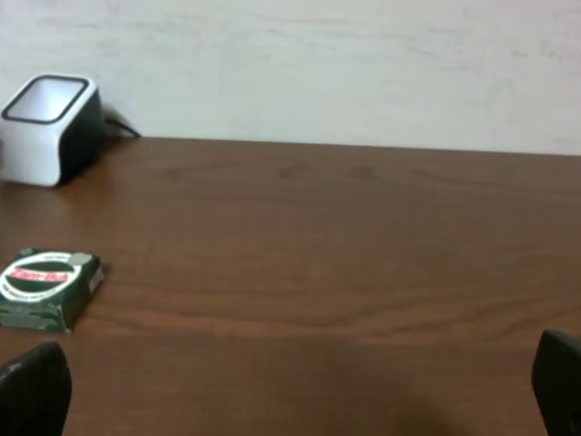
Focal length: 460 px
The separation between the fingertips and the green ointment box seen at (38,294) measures 28 cm.
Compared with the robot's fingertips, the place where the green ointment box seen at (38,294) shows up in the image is higher.
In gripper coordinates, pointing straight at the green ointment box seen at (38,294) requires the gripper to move down.
